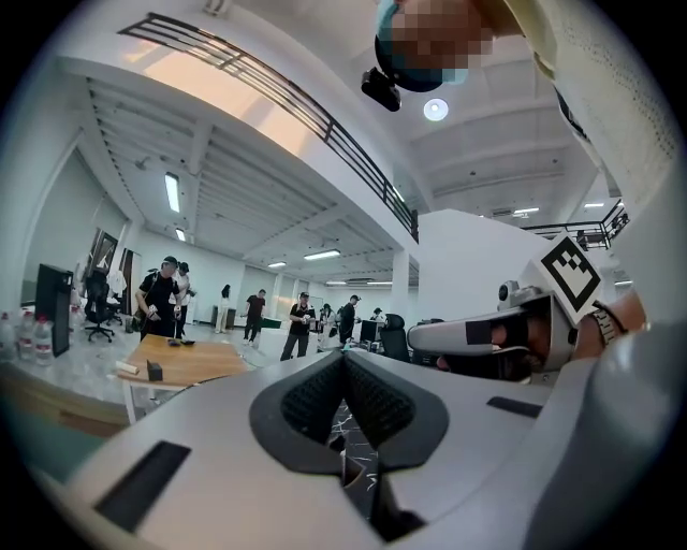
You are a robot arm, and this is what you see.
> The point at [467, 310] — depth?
About 2.57 m.
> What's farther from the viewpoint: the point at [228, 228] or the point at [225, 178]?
The point at [228, 228].
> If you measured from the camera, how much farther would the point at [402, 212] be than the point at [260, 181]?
About 1.38 m.
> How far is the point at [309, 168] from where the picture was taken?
About 1.43 m.
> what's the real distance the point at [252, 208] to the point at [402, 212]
About 3.00 m.
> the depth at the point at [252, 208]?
About 2.58 m.
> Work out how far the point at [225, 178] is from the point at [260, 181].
About 0.56 m.
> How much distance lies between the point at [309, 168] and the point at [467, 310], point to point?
About 3.38 m.
